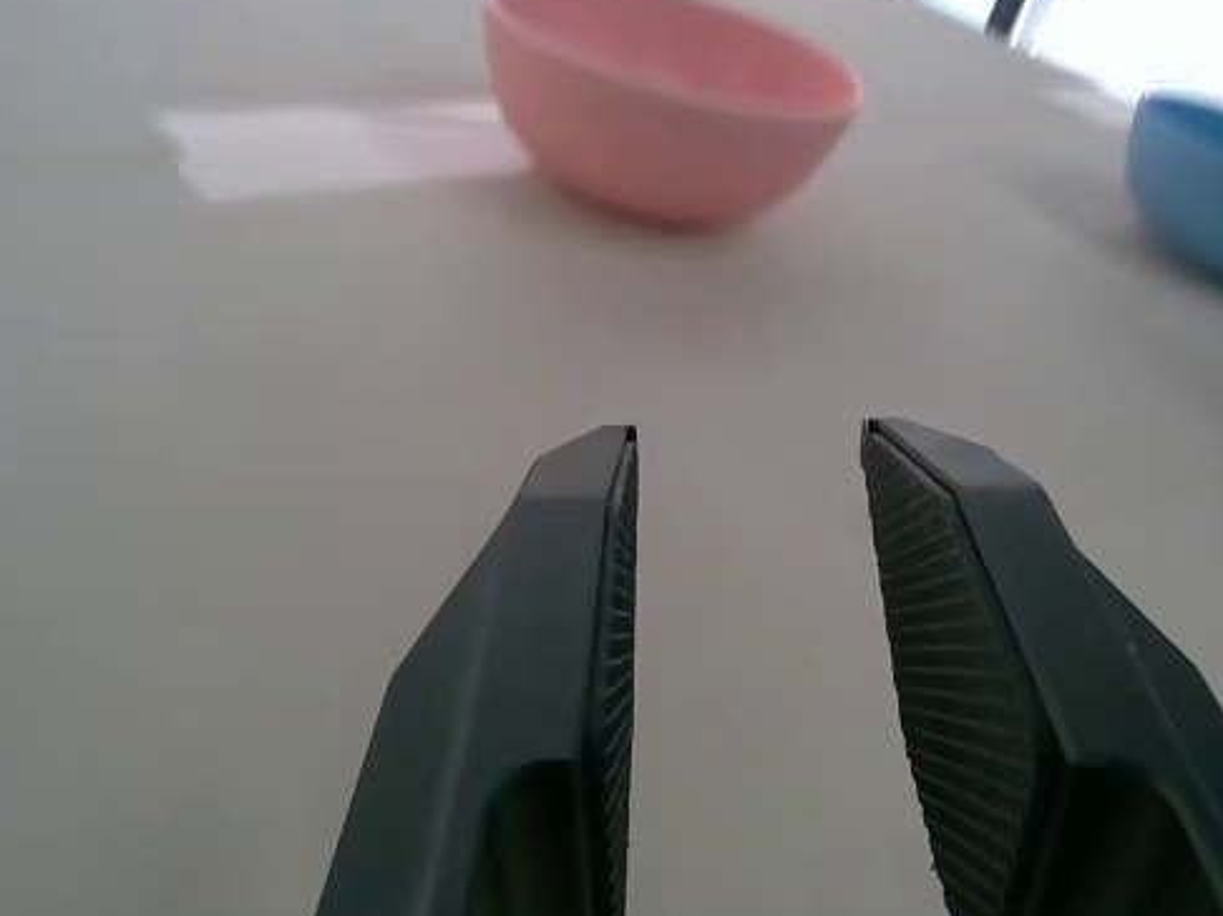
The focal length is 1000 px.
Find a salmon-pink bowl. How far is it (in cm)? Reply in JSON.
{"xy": [698, 101], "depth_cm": 31.8}
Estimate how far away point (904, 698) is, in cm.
8.6
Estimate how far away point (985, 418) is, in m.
0.319
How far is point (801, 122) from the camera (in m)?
0.332
